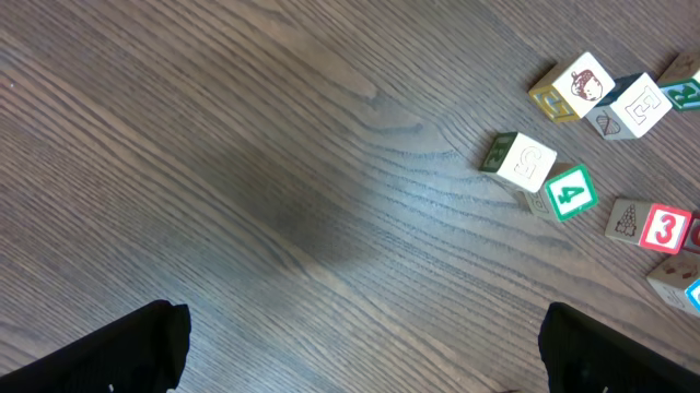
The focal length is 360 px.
For the tool tip to get to the pale picture cube near x=636, y=105, move it 0.183 m to the right, 0.026 m up and 0.158 m forward.
